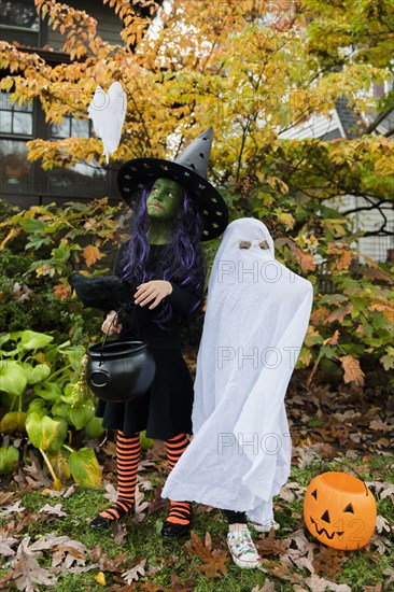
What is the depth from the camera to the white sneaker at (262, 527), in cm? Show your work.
Edge pixels: (250, 526), (279, 524)
Physical span across the line of sight ≈ 15.1 cm
Apparent span = √((279 - 250)² + (526 - 524)²) = 29 px
Focal length ≈ 470 px
Depth = focal length × physical span / apparent span = 470 × 15.1 / 29 = 244.7 cm
